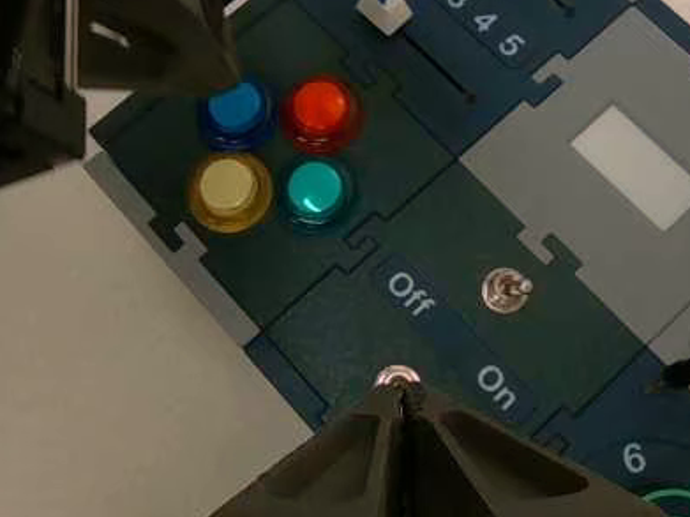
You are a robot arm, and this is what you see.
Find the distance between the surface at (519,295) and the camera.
The surface at (519,295) lies at roughly 279 millimetres from the camera.
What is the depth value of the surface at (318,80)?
The range from the camera to the surface at (318,80) is 304 millimetres.
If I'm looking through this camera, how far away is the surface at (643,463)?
The distance between the lens and the surface at (643,463) is 261 millimetres.
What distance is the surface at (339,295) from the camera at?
The estimated depth of the surface at (339,295) from the camera is 283 millimetres.
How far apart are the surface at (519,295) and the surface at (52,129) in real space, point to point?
The surface at (52,129) lies at a distance from the surface at (519,295) of about 185 millimetres.
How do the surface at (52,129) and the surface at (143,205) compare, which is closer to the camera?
Between the surface at (52,129) and the surface at (143,205), the one closer to the camera is the surface at (52,129).
